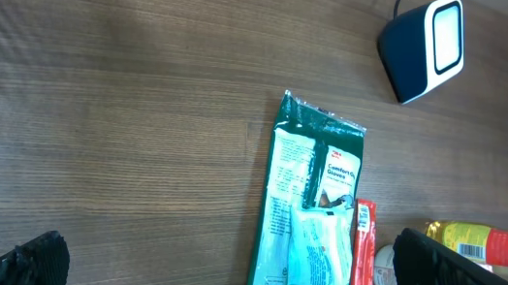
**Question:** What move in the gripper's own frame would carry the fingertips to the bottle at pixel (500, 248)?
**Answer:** Right 315 mm / down 205 mm / forward 200 mm.

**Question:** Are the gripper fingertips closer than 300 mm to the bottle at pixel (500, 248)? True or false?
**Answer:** False.

